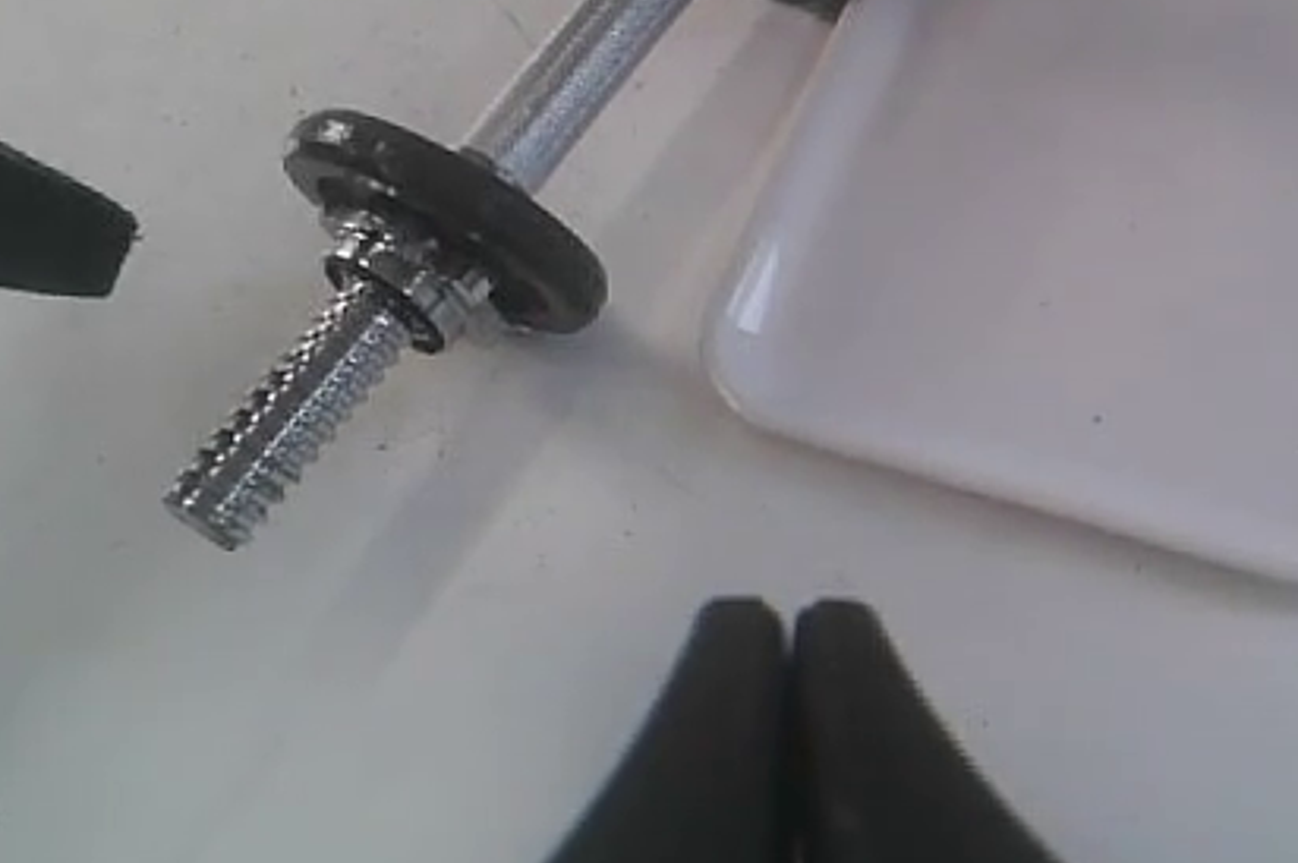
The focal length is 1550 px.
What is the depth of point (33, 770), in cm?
40.3
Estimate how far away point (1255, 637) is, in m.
0.394
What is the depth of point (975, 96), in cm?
50.5
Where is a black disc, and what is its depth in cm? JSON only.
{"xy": [354, 159], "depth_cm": 39.4}
